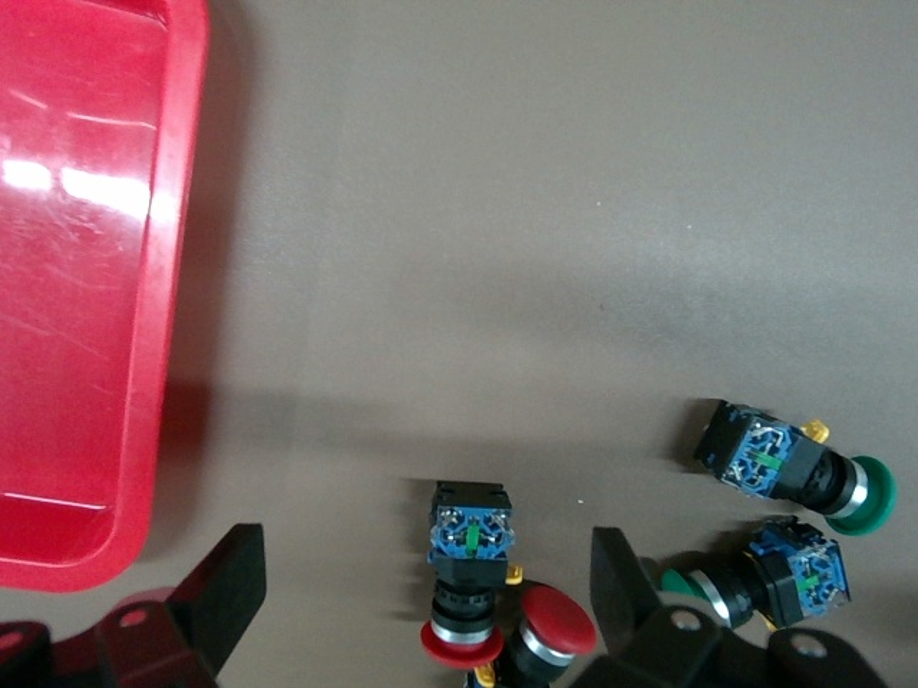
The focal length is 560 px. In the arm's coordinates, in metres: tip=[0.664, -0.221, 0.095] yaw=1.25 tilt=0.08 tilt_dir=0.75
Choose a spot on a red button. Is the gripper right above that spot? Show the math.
Red button: at (560, 622)
Where the gripper would land: (427, 456)
Gap right in the picture ≈ 0.058 m
Gap up in the picture ≈ -0.074 m
Picture right, in the arm's axes = (cos(yaw), sin(yaw)) = (cos(1.25), sin(1.25)) = (0.315, 0.949)
Picture up, in the arm's axes = (-sin(yaw), cos(yaw)) = (-0.949, 0.315)
Move = gap right × picture right + gap up × picture up = 0.058 × (0.315, 0.949) + (-0.074) × (-0.949, 0.315) = (0.088, 0.032) m
New position = tip + move = (0.664, -0.221) + (0.088, 0.032) = (0.752, -0.189) m
Distance to move = √(0.088² + 0.032²) = 0.094 m
Lined up (within 0.02 m)? 0.094 ≥ 0.02, so no
